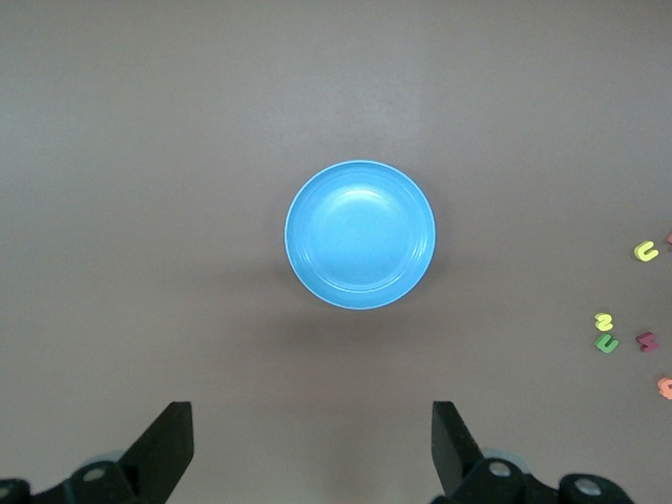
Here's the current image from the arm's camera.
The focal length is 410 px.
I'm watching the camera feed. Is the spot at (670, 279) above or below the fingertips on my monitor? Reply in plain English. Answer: The spot at (670, 279) appears above the fingertips in the frame.
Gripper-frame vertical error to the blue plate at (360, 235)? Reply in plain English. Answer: The gripper's vertical error to the blue plate at (360, 235), expressed in its own frame, is 5.6 cm up.
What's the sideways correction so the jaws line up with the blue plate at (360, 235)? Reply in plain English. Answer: The left/right gap between the gripper fingers and the blue plate at (360, 235) measures 3.8 cm to the right.
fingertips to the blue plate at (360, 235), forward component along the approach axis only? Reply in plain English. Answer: The approach depth from the fingertips to the blue plate at (360, 235) is about 39.2 cm.
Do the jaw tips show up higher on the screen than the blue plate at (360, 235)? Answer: No.
